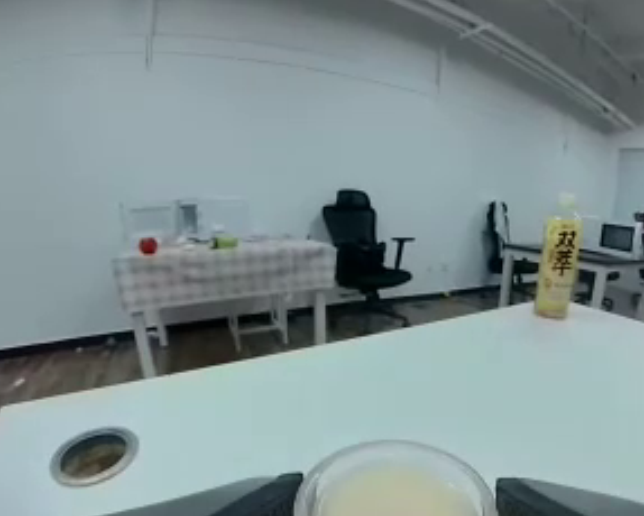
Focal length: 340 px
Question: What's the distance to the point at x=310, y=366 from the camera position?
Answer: 0.346 m

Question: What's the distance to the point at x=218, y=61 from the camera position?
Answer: 2.457 m

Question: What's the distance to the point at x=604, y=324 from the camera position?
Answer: 0.430 m

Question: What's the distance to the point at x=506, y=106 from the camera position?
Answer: 3.463 m

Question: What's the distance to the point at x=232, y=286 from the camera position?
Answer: 1.590 m

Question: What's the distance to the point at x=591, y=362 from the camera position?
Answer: 0.309 m

